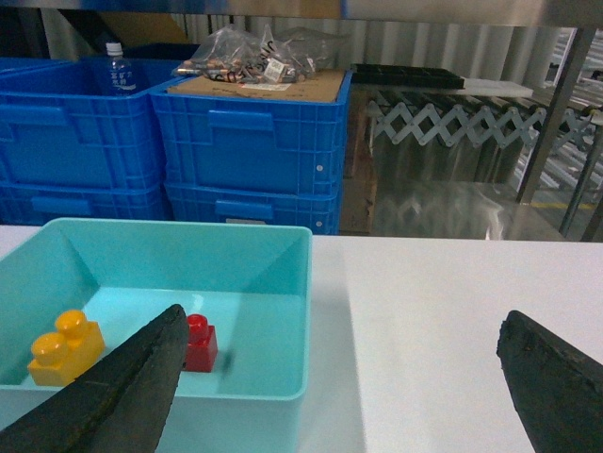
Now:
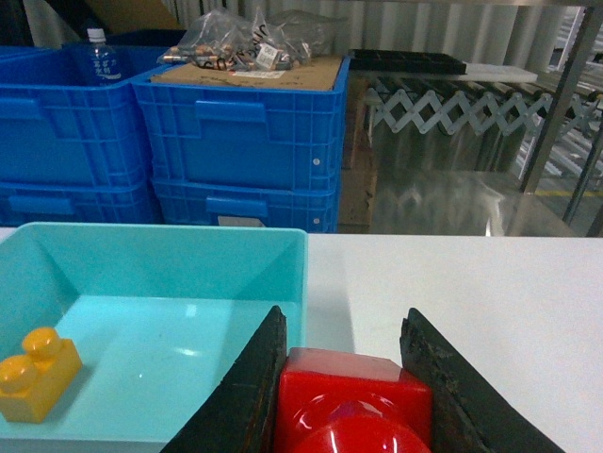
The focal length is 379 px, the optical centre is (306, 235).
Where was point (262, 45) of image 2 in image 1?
[270, 60]
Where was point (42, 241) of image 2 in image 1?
[69, 235]
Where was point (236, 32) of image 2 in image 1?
[245, 48]
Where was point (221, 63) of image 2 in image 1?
[231, 76]
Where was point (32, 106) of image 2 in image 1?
[58, 113]
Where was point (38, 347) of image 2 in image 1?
[69, 327]
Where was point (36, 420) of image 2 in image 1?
hidden
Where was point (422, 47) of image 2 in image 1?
[422, 63]
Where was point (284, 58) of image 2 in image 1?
[289, 71]
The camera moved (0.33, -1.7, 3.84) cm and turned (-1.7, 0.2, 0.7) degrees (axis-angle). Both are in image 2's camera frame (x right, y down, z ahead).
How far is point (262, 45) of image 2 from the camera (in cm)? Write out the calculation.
Same point in image 1: (270, 60)
Lens distortion: small
Without the rotation = (270, 60) rotated by (1.7, -0.2, -0.7) degrees = (266, 47)
Shift in x = 266 − 262 = 4 px, too small to triangulate
Estimated depth ≈ 73.7 cm
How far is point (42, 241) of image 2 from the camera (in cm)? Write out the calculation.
Same point in image 1: (69, 235)
Lens distortion: small
Without the rotation = (69, 235) rotated by (1.7, -0.2, -0.7) degrees = (67, 227)
Shift in x = 67 − 42 = 25 px
Pixels from centre = 67 − 306 = -239 px
Depth = (focal length × move right − pixels from centre × move ahead) ÷ shift = (379 × 0.33 − (-239) × 3.84) ÷ 25 = (125.07 − (-917.76)) ÷ 25 = 1042.83 ÷ 25 = 41.7 cm
